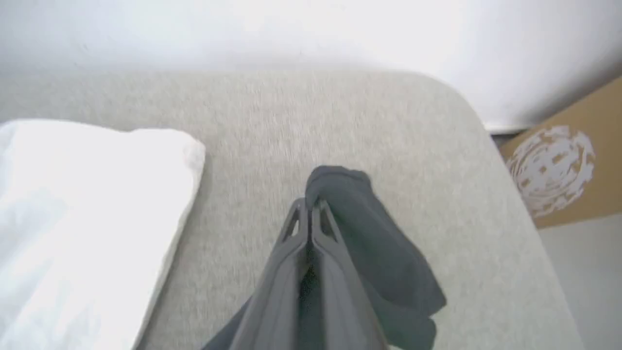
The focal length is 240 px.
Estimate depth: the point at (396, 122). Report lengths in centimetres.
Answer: About 25.0 centimetres.
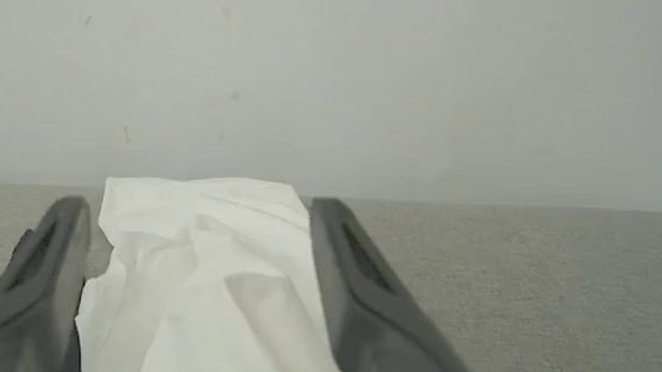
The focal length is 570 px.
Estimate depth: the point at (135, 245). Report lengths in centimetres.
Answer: About 32.2 centimetres.
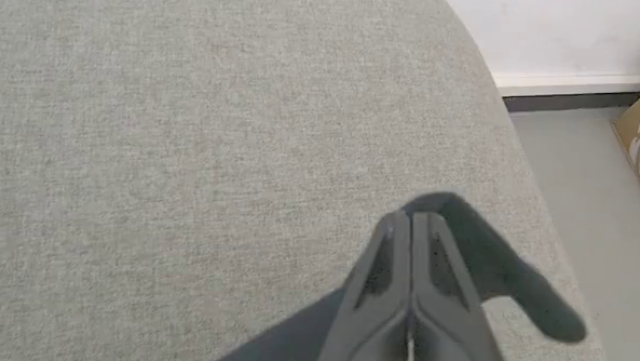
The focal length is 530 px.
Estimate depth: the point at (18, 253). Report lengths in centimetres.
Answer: About 22.0 centimetres.
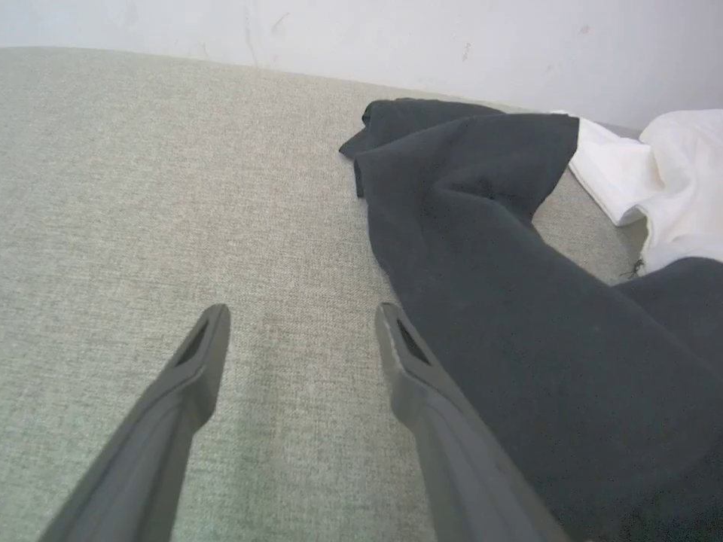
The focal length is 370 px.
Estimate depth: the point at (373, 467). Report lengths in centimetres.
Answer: About 12.5 centimetres.
